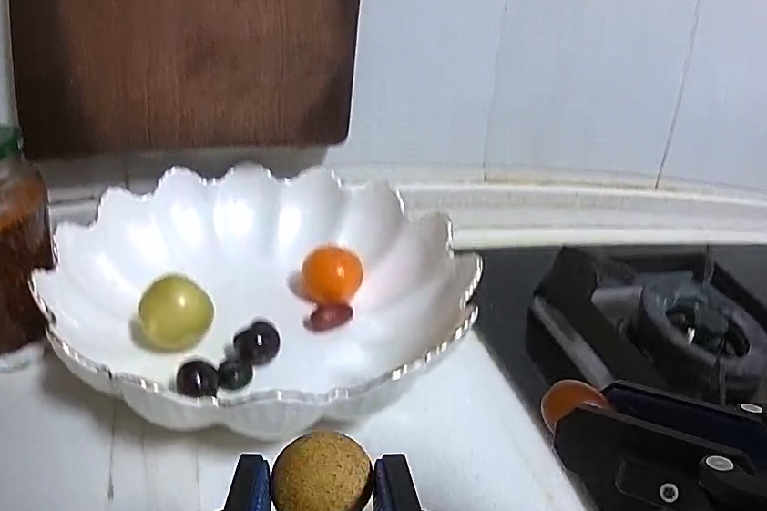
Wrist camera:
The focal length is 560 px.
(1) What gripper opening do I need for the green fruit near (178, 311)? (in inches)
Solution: 1.8 in.
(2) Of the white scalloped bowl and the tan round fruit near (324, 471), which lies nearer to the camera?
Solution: The tan round fruit.
